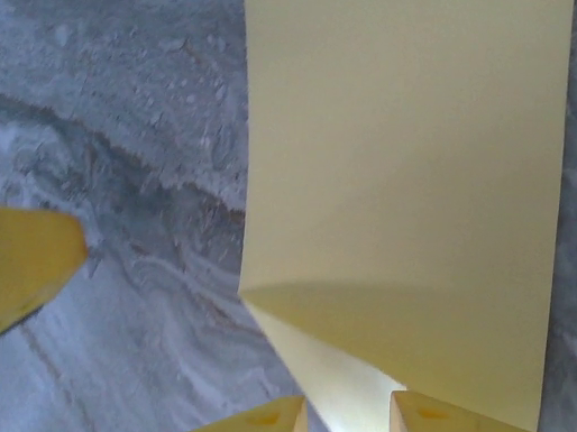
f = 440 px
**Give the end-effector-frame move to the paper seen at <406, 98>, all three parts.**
0.7 inches to the right, 2.3 inches up, 2.4 inches forward

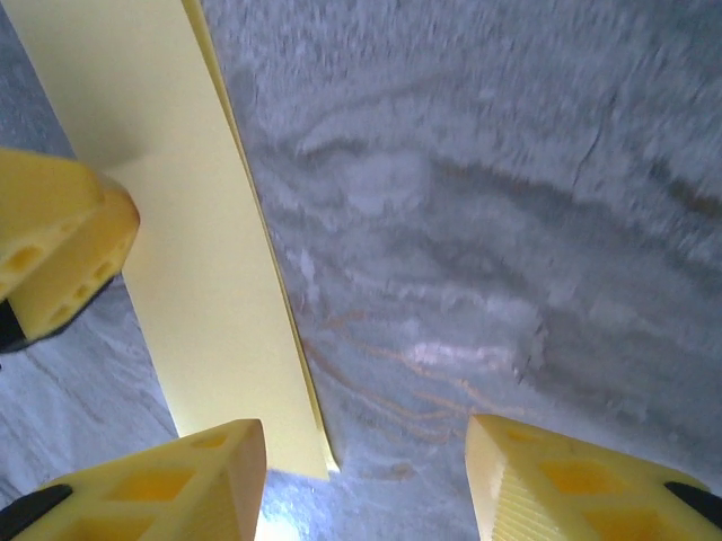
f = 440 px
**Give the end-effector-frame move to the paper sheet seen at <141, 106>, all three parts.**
3.0 inches to the left, 2.3 inches up, 3.5 inches forward

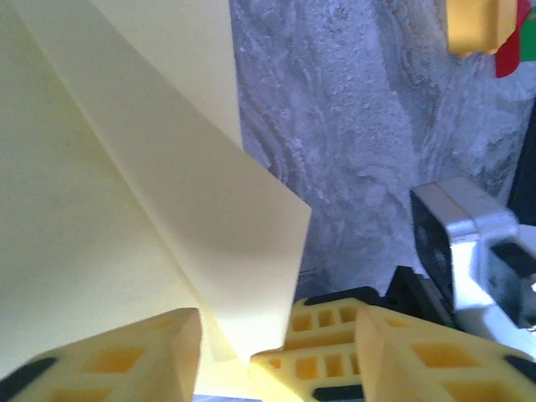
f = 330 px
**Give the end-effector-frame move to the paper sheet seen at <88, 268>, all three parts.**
2.4 inches to the left, 0.2 inches up, 0.7 inches forward

